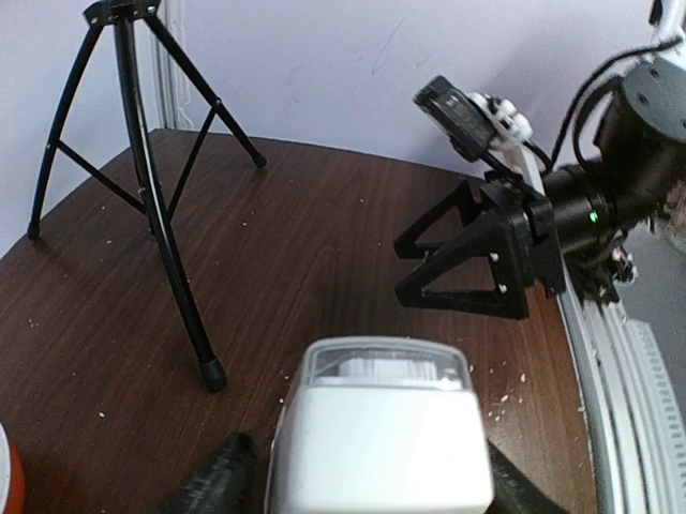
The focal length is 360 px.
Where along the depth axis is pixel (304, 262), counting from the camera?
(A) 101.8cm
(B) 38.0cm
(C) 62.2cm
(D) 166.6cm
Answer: B
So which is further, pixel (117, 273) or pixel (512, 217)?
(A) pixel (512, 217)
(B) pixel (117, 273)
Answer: B
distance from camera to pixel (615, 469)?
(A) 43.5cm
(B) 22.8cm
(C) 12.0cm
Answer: B
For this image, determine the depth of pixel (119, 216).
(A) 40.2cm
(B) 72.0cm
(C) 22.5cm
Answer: A
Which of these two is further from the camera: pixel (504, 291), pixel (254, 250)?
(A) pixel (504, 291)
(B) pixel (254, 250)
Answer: B
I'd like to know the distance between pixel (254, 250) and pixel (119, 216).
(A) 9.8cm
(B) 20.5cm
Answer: B
